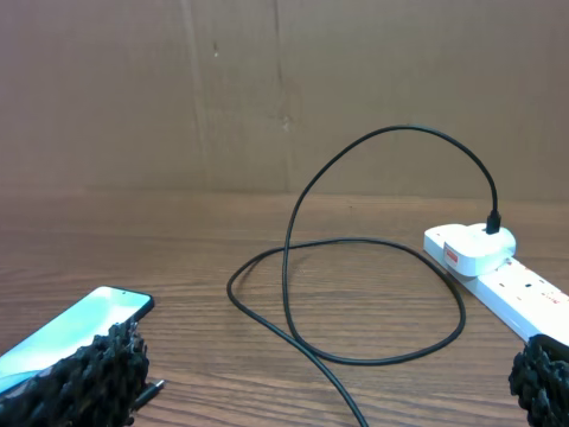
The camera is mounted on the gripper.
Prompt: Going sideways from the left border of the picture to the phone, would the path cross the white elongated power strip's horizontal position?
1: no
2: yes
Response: 1

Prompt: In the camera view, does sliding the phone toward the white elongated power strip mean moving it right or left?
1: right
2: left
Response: 1

